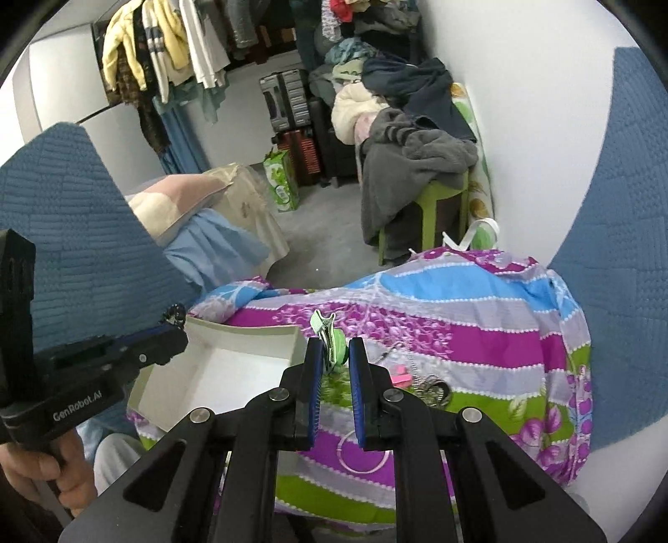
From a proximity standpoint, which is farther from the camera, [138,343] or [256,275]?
[256,275]

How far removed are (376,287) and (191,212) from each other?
0.457 meters

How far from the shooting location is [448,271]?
42.6cm

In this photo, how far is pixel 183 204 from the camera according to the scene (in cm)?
50.4

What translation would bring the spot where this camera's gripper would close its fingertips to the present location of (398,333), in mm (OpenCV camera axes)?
(104, 50, 262)

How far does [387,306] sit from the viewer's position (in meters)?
0.403

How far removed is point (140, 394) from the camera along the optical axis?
0.926 ft

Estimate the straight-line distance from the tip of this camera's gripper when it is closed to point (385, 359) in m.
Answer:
0.263

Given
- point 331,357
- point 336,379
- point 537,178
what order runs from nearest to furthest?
point 331,357, point 336,379, point 537,178

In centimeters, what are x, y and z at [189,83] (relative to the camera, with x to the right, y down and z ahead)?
(-96.2, -131.3, 115.0)

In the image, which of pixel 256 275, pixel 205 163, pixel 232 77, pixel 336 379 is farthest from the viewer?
pixel 205 163

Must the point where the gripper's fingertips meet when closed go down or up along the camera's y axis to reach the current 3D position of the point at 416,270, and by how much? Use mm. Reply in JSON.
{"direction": "up", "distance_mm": 53}

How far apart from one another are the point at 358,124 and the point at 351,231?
21.37 inches

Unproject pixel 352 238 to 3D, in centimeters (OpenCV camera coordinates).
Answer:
(10.3, -19.8, 126.2)

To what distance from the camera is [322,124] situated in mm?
1330

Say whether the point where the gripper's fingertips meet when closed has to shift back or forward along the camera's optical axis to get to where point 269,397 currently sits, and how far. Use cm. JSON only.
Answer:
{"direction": "back", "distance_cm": 5.2}

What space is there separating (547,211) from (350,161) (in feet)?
4.194

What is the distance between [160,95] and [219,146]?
1.314 metres

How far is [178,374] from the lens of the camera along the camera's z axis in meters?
0.368

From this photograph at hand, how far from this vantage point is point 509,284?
37.5 cm

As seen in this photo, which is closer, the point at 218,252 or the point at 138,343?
the point at 138,343

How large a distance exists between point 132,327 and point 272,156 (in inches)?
50.02

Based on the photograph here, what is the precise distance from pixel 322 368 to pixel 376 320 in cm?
30.4

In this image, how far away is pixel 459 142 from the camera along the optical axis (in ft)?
1.958

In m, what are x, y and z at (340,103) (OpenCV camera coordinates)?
(0.041, -0.907, 1.107)

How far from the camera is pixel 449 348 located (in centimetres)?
35.6

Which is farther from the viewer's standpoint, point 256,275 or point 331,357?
point 256,275
